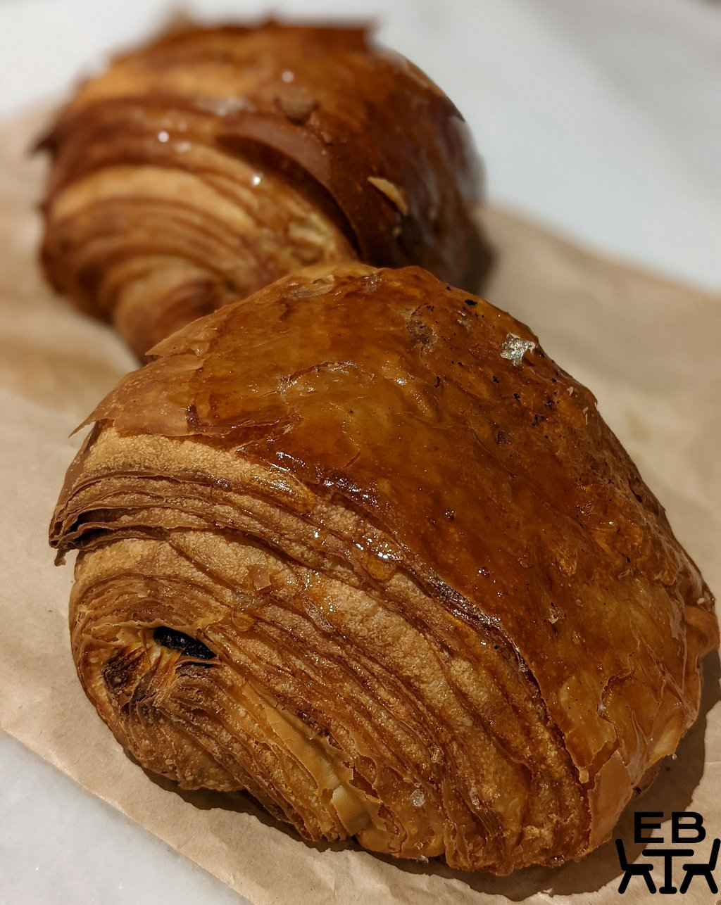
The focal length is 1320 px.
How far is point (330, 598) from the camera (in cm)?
18.3
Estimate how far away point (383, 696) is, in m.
0.18
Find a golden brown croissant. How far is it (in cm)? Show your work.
Location: (253, 174)
Edges: (46, 203), (470, 142)
Size in the image = sqrt((470 - 46)**2 + (203 - 142)**2) = 428 px
Actual size ~ 8.5 cm
Depth = focal length * actual size / size in the image = 1320 * 8.5 / 428 = 26.2 cm
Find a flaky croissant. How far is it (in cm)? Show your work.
Location: (382, 576)
Edges: (101, 404), (667, 753)
Size in the image = sqrt((667 - 101)**2 + (753 - 404)**2) = 665 px
Actual size ~ 9.6 cm
Depth = focal length * actual size / size in the image = 1320 * 9.6 / 665 = 19.1 cm
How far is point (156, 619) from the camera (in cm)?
19.3
